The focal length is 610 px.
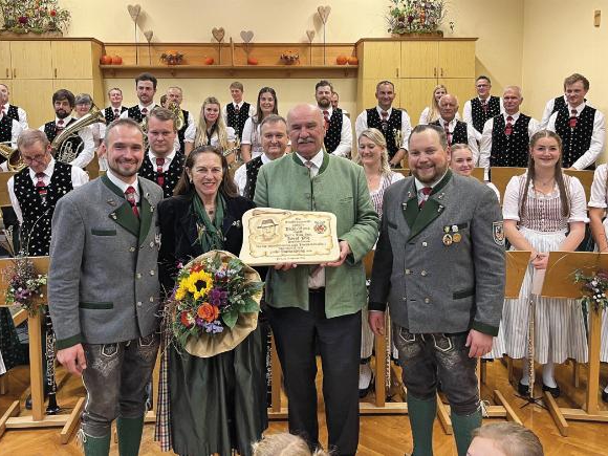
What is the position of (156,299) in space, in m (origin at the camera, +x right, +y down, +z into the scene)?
(-0.68, 0.33, 2.81)

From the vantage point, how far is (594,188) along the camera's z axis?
4.32 meters

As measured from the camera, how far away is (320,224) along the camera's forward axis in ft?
8.88

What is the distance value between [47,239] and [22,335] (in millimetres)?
1243

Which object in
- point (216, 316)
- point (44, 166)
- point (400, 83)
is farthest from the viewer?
point (400, 83)

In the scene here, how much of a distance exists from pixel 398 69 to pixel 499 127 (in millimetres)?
3333

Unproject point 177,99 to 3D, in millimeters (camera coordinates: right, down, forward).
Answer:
(-1657, -1691, 8025)

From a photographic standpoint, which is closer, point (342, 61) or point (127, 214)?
point (127, 214)

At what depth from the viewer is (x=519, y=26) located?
11.1 metres

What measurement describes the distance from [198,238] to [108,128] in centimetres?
64

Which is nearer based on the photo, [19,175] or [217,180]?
[217,180]

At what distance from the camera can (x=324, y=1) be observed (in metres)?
11.0

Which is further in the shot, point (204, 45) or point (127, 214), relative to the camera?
point (204, 45)

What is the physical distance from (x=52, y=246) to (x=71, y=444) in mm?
1617

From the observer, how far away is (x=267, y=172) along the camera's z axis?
299 centimetres

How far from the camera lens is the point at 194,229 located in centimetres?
282

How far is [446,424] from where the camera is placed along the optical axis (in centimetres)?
379

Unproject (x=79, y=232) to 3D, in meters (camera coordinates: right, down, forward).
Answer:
(-0.96, 0.02, 2.61)

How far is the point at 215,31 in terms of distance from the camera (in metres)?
10.7

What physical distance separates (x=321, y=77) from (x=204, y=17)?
2315 mm

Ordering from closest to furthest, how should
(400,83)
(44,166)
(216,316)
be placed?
(216,316) < (44,166) < (400,83)

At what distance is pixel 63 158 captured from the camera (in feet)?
19.2

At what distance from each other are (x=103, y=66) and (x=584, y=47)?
766 centimetres
